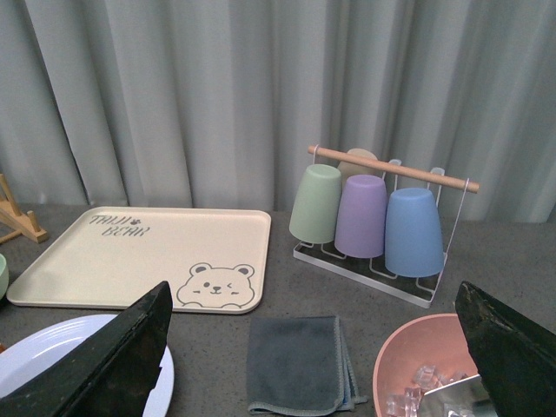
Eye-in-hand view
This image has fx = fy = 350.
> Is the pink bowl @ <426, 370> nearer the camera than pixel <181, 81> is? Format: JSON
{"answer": true}
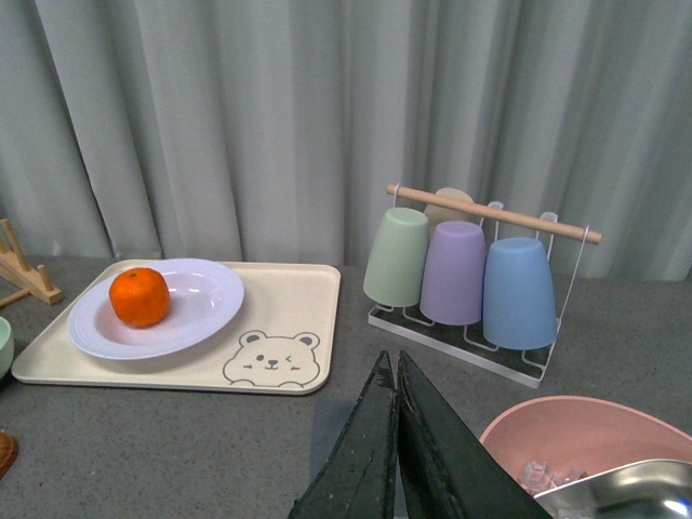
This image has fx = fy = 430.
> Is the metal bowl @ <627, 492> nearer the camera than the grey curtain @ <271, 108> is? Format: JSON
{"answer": true}
